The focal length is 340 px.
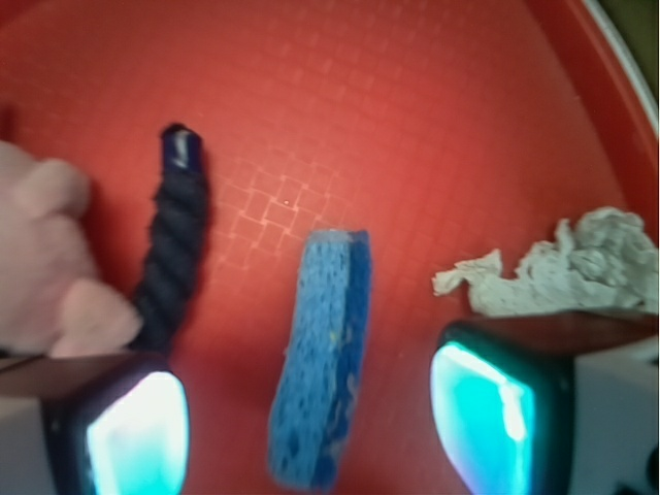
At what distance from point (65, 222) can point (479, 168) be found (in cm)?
12.8

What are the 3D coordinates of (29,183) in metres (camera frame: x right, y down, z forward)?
(-0.071, -0.017, 0.080)

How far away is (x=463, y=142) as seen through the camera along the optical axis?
119mm

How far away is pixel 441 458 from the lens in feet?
0.363

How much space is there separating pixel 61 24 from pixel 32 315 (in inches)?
4.43

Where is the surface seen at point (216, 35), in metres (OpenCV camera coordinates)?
(-0.035, -0.078, 0.118)

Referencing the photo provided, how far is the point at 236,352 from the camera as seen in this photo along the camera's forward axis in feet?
0.356

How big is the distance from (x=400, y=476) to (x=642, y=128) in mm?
154

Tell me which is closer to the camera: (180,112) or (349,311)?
(349,311)

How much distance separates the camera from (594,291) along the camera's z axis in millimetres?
108

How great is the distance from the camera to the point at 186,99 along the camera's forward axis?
115mm

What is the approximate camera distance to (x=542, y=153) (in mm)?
121

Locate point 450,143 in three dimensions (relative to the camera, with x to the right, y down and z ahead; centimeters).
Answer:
(4.8, -3.8, 11.9)

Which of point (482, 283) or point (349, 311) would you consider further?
point (482, 283)

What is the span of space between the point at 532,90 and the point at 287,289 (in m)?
0.119

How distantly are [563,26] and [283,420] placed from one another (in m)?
0.173

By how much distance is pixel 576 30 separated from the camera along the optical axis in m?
0.117

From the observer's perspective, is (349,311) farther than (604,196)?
No

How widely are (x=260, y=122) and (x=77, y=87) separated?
0.221ft

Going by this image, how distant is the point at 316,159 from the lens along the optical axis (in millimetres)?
115

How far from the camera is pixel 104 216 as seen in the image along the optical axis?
11.0 cm
